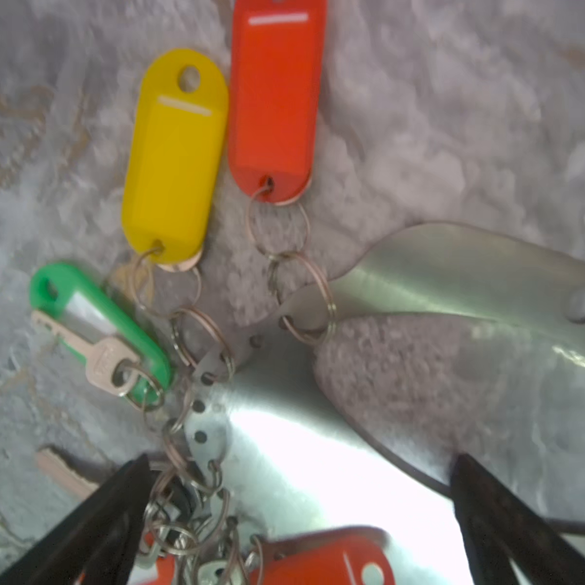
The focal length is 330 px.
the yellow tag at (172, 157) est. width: 1 in
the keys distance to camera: 4 in
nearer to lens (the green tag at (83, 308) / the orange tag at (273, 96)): the orange tag
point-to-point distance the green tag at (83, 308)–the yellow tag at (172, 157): 2 in
